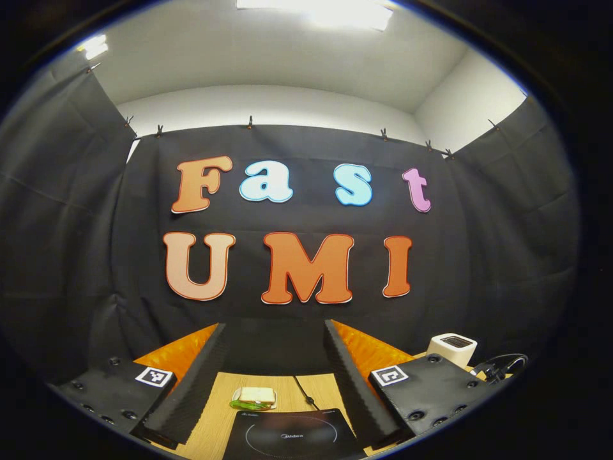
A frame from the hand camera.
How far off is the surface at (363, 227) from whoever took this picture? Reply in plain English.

I'd say 81.1 cm.

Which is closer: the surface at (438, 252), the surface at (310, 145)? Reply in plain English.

The surface at (438, 252).

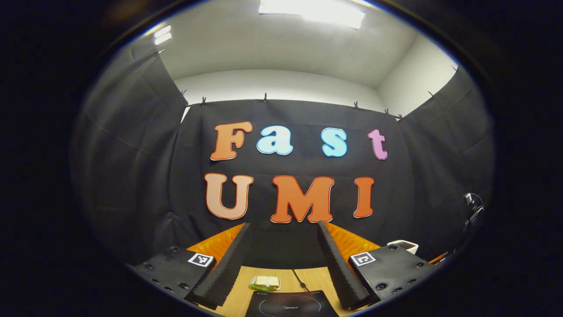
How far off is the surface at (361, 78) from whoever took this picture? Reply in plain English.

I'd say 206.9 cm.

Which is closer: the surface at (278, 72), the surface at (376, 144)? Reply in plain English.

The surface at (376, 144).

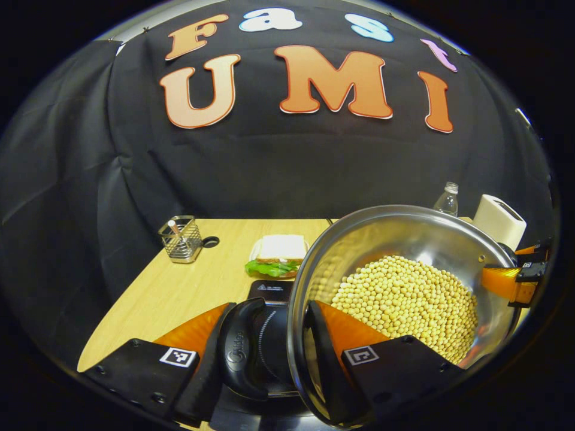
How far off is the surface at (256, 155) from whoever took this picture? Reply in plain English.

I'd say 56.5 cm.

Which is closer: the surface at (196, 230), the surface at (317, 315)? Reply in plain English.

The surface at (317, 315).

